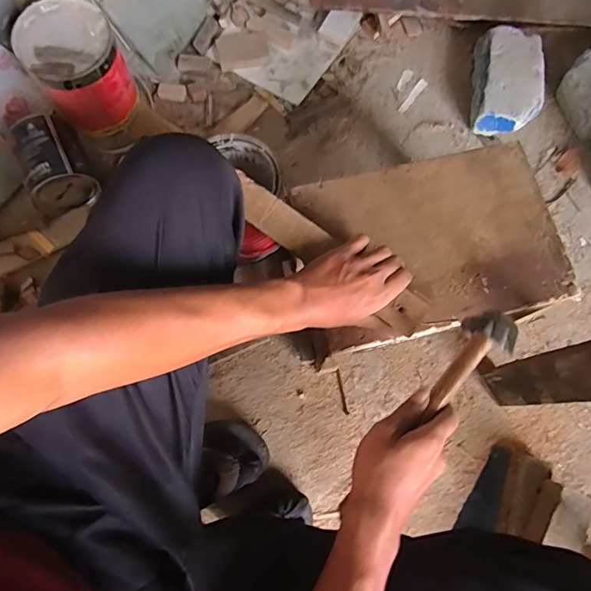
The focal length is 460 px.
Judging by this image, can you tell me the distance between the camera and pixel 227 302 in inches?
15.89

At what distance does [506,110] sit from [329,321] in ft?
1.95

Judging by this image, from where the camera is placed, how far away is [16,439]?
1.334 ft

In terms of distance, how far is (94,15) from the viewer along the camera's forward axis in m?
0.74

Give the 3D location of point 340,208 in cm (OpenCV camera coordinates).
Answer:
(5.8, -11.1, 58.9)

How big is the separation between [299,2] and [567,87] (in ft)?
1.80

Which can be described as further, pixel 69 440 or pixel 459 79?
pixel 459 79

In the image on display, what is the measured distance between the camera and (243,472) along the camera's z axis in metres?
0.66

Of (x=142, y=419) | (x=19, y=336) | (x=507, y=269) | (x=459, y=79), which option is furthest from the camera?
(x=459, y=79)

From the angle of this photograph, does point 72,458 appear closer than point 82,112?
Yes

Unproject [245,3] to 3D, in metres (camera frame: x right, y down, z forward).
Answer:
(-0.096, -0.564, 0.897)

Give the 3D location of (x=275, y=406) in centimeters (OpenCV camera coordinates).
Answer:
(-3.2, 17.9, 73.0)

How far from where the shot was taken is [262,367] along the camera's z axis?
2.447 feet

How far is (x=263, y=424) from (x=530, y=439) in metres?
0.42

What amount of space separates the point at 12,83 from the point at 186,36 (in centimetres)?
32.9

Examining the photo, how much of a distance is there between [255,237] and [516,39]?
62.7cm

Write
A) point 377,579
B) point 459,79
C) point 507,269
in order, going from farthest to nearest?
point 459,79
point 507,269
point 377,579

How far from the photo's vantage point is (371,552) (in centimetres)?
35.7

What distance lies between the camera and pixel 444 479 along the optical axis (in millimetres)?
696

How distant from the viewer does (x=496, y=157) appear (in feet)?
2.00

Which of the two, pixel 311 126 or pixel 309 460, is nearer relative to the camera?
pixel 309 460

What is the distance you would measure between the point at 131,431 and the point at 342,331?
26.1 cm

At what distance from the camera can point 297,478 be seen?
0.70 metres
